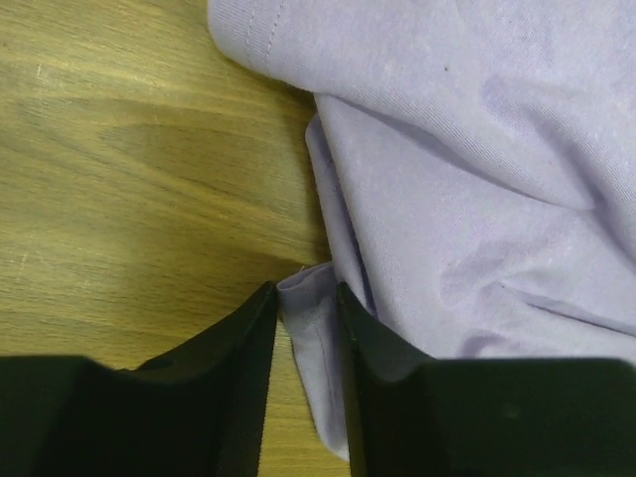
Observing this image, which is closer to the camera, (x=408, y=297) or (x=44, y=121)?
(x=44, y=121)

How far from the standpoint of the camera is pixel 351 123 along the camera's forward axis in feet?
0.421

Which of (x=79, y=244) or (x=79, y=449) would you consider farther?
(x=79, y=244)

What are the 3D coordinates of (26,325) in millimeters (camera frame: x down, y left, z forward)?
(28, 100, 131)

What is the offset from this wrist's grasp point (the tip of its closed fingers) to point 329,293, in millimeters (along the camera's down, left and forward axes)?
(1, -10, 7)

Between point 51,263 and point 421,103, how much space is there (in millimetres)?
131

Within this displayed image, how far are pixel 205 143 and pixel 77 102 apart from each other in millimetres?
39

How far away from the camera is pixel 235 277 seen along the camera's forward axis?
0.148 m

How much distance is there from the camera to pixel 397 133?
14.0 centimetres

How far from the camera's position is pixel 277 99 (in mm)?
135

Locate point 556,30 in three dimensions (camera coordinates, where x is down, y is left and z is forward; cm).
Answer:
(-8.5, -9.4, 15.4)

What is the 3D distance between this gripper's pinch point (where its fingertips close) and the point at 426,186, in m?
0.065

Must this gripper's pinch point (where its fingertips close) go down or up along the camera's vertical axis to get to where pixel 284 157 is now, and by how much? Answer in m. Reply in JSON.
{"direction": "up", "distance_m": 0.050}

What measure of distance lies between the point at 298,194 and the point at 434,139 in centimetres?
5.5

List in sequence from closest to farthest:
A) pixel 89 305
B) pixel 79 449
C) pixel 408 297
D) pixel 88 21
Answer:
pixel 79 449 < pixel 88 21 < pixel 89 305 < pixel 408 297

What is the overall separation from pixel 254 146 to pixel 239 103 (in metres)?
0.015

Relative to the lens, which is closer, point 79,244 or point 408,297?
point 79,244

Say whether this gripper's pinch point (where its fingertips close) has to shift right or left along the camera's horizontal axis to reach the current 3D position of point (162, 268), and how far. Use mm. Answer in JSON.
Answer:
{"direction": "left", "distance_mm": 50}

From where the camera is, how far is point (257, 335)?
101 millimetres

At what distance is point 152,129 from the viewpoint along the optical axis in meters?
0.126

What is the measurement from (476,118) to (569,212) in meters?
0.088

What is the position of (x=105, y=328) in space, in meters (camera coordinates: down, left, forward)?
(0.031, 0.077, 0.139)

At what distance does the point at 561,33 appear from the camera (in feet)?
0.509

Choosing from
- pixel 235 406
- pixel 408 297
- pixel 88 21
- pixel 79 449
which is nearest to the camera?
pixel 79 449

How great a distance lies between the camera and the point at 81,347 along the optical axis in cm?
13.8

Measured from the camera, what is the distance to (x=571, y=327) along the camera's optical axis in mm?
201

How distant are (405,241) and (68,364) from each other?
134 mm
